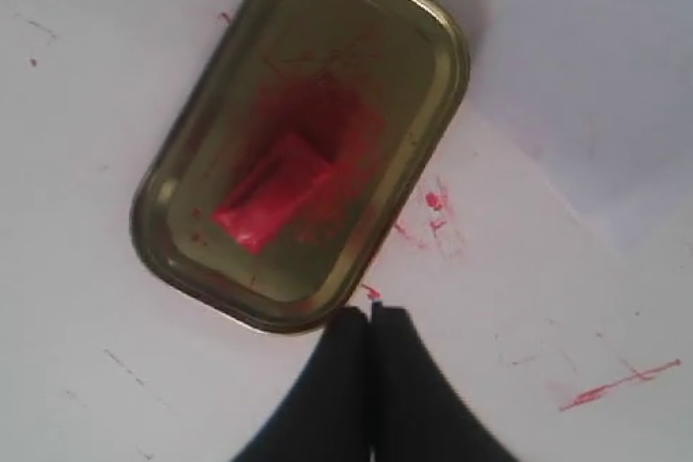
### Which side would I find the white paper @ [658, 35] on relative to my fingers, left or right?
Right

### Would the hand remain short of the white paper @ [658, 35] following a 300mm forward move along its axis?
No

